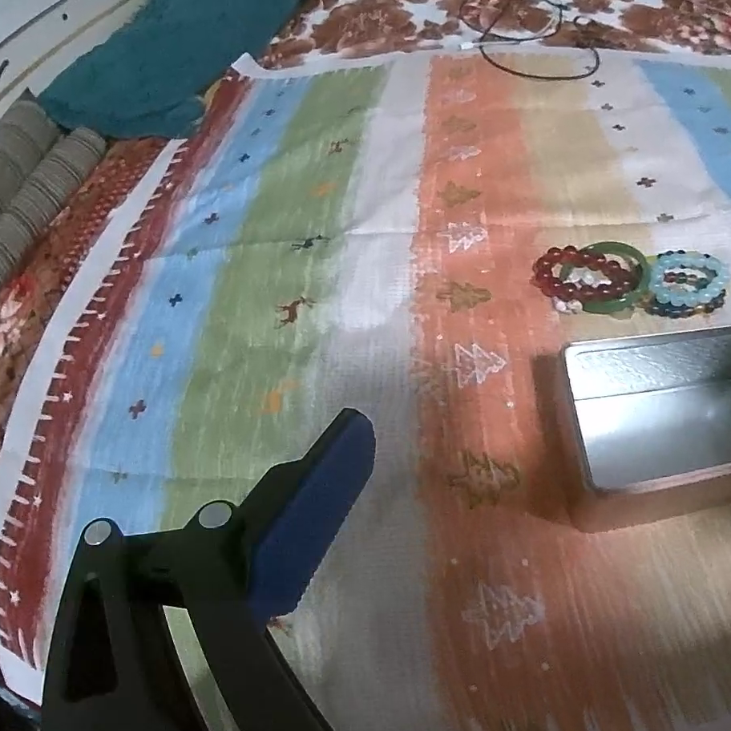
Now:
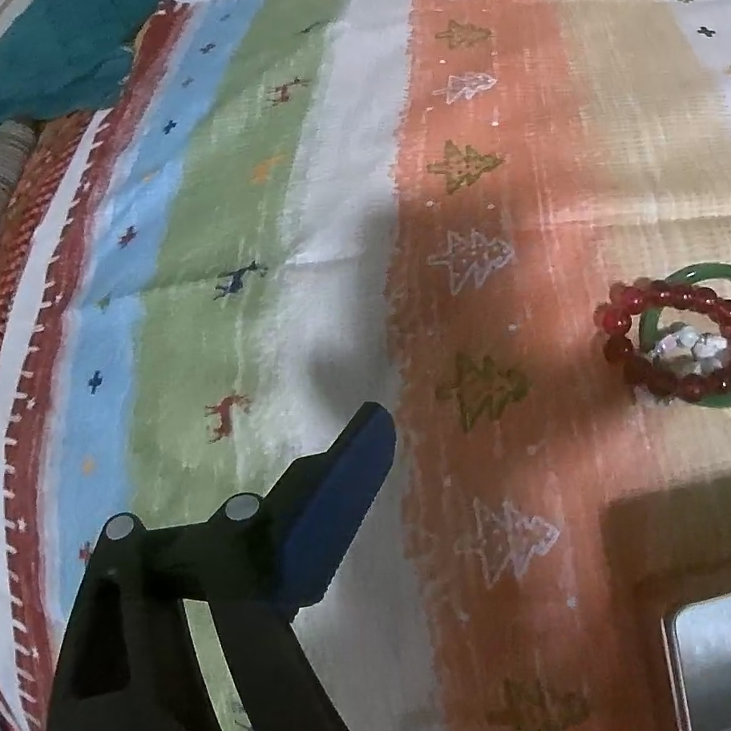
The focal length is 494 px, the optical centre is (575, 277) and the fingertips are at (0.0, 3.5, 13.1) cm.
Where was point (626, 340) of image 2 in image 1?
[549, 273]
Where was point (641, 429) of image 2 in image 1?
[557, 319]
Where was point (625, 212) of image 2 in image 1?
[554, 220]
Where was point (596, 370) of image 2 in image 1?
[532, 291]
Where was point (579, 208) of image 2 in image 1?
[526, 217]
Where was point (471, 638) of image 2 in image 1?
[445, 418]
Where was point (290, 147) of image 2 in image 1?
[344, 177]
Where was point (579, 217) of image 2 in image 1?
[526, 221]
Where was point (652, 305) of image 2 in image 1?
[567, 262]
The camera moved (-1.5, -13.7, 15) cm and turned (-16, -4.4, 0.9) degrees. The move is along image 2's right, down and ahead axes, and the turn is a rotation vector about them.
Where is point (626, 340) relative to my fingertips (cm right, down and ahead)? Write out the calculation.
Same point in image 1: (549, 273)
Lens distortion: small
Corrected for the turn = (549, 273) rotated by (16, 4.4, -0.9) degrees = (586, 131)
Parallax in y = 131 - 340 = -209 px
Pixels from centre = 131 - 277 = -146 px
Depth = (focal length × move down - pixels from centre × move ahead) / parallax = (494 × (-13.7) - (-146) × 15) / (-209) = (-6767.8 - (-2190)) / (-209) = -4577.8 / (-209) = 21.9 cm
Right of the camera = (x - centre x) × depth / focal length = (626 - 575) × 21.9 / 494 = 2.3 cm
Down from the camera = (y - centre y) × depth / focal length = (340 - 277) × 21.9 / 494 = 2.8 cm
From the fingertips = (right, down, depth) - fingertips = (2.3, 2.8, 21.9) - (0.0, 3.5, 13.1) = (2.3, -0.7, 8.8) cm
Between the fingers? no
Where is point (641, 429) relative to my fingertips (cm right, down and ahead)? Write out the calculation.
Same point in image 1: (557, 319)
Lens distortion: small
Corrected for the turn = (557, 319) rotated by (16, 4.4, -0.9) degrees = (595, 180)
Parallax in y = 180 - 429 = -249 px
Pixels from centre = 180 - 277 = -97 px
Depth = (focal length × move down - pixels from centre × move ahead) / parallax = (494 × (-13.7) - (-97) × 15) / (-249) = (-6767.8 - (-1455)) / (-249) = -5312.8 / (-249) = 21.3 cm
Right of the camera ≈ 3.0 cm
Down from the camera ≈ 6.8 cm
From the fingertips = (right, down, depth) - fingertips = (3.0, 6.8, 21.3) - (0.0, 3.5, 13.1) = (3.0, 3.3, 8.2) cm
Between the fingers? no
